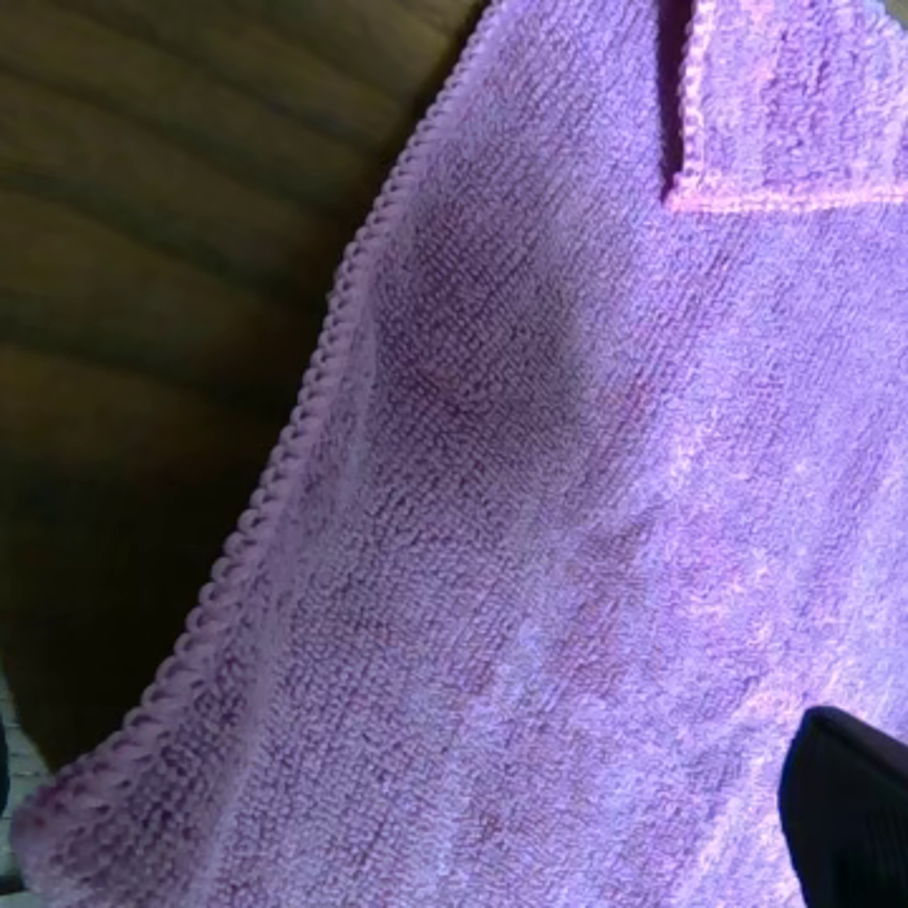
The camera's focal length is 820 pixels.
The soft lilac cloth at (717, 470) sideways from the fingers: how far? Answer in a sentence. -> The lateral shift required before the jaws line up with the soft lilac cloth is 6.7cm right.
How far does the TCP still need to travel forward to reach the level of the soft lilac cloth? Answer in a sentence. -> Moving straight along its axis, the tool tip reaches the level of the soft lilac cloth after 7.4cm.
